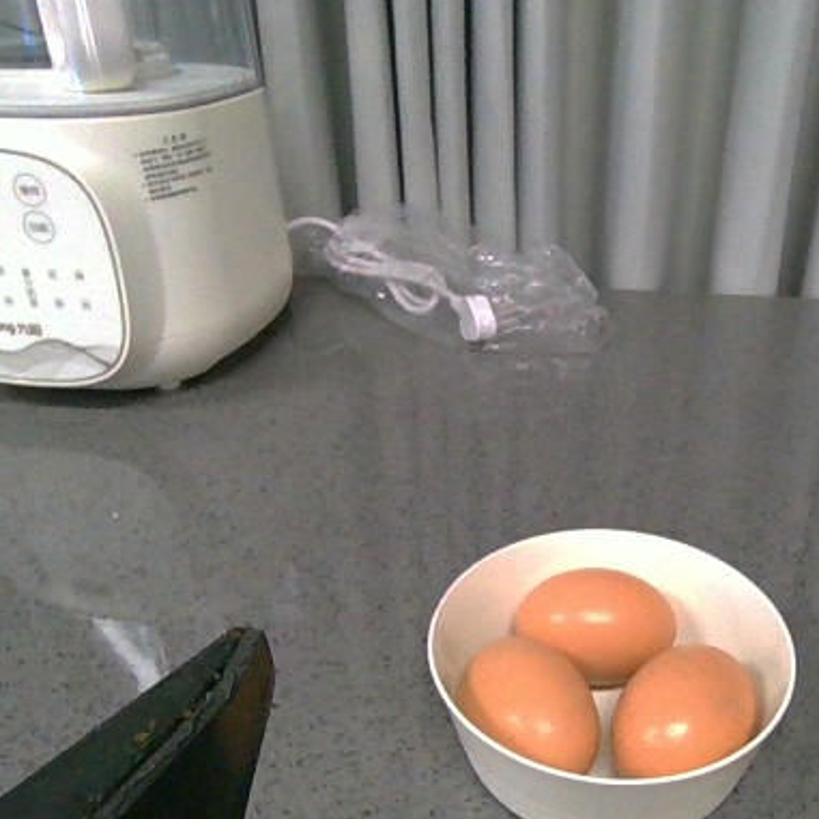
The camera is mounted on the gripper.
Query: Please give the three-axis offset from the jaws to the white bowl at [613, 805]. Roughly is fine.
Result: Right: 1 cm, down: 14 cm, forward: 9 cm
